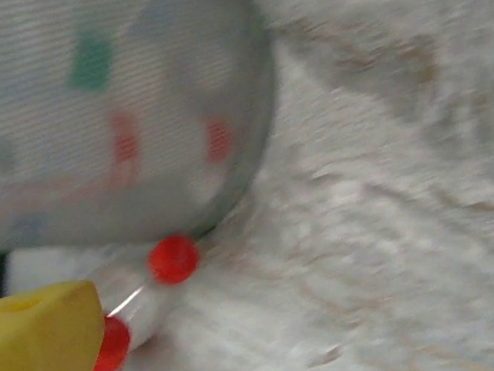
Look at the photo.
In the real world, how wide is the red cap near (174,260) (inches)?
=> 1.2 inches
Checking: how far is the red cap near (174,260) from my camera right now (inches)?
=> 11.4 inches
